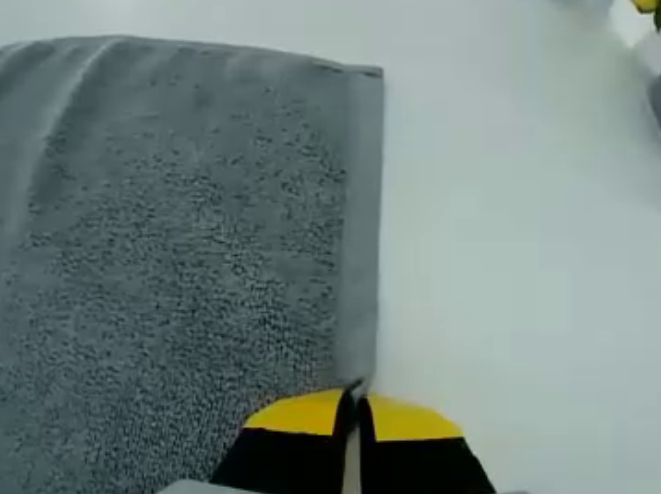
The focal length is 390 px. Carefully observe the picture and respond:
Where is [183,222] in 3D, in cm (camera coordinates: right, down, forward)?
(-5.0, -0.8, 12.7)

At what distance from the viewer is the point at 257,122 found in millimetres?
147

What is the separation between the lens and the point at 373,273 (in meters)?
0.13

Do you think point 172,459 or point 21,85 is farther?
point 21,85

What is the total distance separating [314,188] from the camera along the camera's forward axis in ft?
0.46

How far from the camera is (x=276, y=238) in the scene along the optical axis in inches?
5.11

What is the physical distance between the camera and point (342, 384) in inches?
4.47

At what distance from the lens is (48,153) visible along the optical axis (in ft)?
0.42

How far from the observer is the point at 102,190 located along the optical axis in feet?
0.42

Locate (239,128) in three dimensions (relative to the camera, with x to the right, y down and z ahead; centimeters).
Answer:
(-3.6, -4.6, 14.5)

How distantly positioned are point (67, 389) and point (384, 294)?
0.365 ft

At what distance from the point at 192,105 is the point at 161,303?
8.2 cm

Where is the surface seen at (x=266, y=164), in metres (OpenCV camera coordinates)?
(-0.024, -0.030, 0.140)

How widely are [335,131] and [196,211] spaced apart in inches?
2.48

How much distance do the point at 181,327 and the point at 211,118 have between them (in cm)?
8.2

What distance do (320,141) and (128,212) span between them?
0.08 metres

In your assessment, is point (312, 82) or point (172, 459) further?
point (312, 82)

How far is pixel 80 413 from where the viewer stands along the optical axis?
0.10 metres

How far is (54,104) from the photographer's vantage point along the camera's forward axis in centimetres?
13.9

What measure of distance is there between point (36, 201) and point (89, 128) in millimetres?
39

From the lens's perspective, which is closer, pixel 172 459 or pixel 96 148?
pixel 172 459
